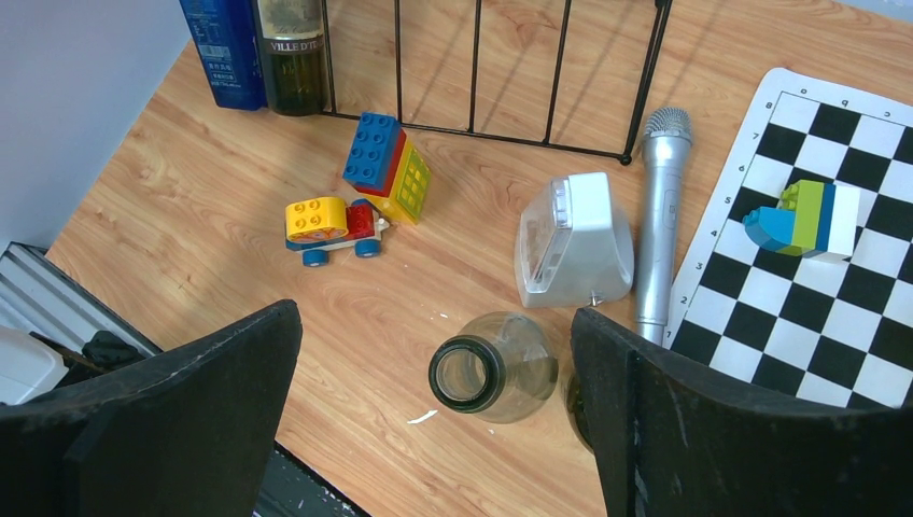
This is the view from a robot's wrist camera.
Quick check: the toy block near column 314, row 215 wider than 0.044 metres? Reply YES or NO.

YES

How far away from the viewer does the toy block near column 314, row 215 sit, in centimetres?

~45.1 centimetres

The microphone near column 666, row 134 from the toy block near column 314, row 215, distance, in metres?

~0.348 metres

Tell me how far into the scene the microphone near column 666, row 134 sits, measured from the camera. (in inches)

~17.3 inches

